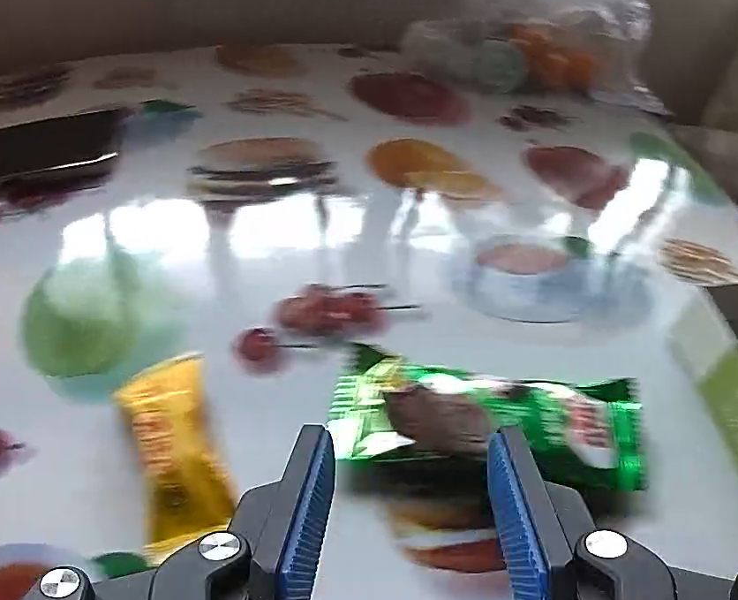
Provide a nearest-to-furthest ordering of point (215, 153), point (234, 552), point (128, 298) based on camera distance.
point (234, 552) → point (128, 298) → point (215, 153)

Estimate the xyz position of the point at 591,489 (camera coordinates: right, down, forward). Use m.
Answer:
(0.090, 0.078, 0.200)

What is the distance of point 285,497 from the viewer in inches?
3.66

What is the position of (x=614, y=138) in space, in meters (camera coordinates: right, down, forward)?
(0.207, -0.139, 0.415)

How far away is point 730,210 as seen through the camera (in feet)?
1.20

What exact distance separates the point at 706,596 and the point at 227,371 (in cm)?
19.5

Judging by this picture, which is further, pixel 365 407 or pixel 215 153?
pixel 215 153

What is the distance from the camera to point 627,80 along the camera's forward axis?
0.40m

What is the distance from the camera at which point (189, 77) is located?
40.5cm

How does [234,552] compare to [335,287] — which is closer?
[234,552]

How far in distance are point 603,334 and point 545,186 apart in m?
0.13

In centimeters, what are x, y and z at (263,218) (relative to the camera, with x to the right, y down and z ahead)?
(-5.8, -4.4, 29.2)

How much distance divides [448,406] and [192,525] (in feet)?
0.34

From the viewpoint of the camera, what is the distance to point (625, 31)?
37.0cm

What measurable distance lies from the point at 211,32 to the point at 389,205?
0.984 feet

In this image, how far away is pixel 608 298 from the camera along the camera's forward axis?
27.8 centimetres

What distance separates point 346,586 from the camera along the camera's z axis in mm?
168

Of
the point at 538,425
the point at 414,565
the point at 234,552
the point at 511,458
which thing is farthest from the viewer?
the point at 538,425

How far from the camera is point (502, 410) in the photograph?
0.676ft

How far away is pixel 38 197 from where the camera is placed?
28.7 cm

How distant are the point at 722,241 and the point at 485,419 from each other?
26.3 cm

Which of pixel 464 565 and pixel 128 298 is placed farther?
pixel 128 298

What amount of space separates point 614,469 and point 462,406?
69 mm
